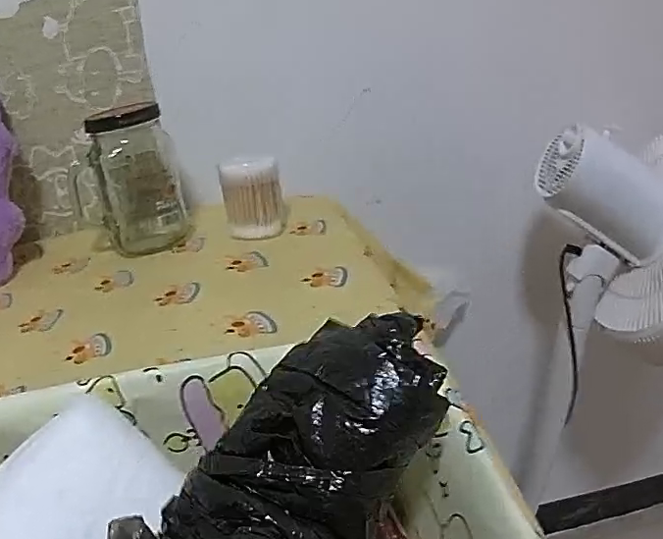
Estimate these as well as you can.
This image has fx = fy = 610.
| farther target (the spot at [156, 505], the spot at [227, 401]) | the spot at [227, 401] |
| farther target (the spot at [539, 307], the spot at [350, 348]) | the spot at [539, 307] |
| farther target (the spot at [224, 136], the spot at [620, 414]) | the spot at [620, 414] |
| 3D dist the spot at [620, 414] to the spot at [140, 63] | 920 millimeters |
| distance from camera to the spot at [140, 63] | 603 millimeters |
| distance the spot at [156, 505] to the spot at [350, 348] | 69 millimeters |
